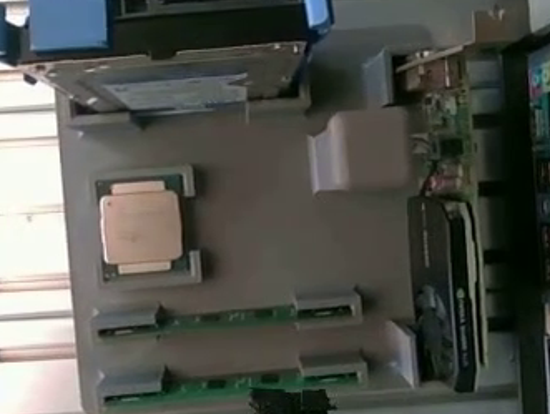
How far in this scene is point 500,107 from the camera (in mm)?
380

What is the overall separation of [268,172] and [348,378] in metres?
0.12

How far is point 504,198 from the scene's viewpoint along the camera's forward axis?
38.4cm

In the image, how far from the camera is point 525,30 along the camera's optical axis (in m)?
0.34

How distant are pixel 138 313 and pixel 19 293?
78 millimetres

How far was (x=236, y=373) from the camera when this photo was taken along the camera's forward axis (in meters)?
0.38

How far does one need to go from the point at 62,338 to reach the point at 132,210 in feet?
0.29

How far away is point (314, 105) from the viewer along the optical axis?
37.3cm

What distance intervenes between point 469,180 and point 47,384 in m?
0.26

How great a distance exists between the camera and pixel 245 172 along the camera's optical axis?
0.37 metres

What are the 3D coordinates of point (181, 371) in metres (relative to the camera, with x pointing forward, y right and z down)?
(0.374, -0.053, 0.093)

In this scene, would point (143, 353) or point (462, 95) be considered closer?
point (462, 95)

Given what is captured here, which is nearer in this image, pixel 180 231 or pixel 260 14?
pixel 260 14

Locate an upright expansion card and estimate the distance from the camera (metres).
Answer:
(452, 296), 0.307 metres

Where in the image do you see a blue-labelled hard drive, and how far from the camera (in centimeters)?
[160,39], 22.1 centimeters

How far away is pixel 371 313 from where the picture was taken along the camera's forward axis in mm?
376

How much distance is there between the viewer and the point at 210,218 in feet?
1.22

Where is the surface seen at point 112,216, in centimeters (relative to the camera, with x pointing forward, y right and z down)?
(35.5, -8.9, 0.5)

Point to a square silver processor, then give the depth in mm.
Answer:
(143, 226), 356 mm

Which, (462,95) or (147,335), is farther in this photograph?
(147,335)
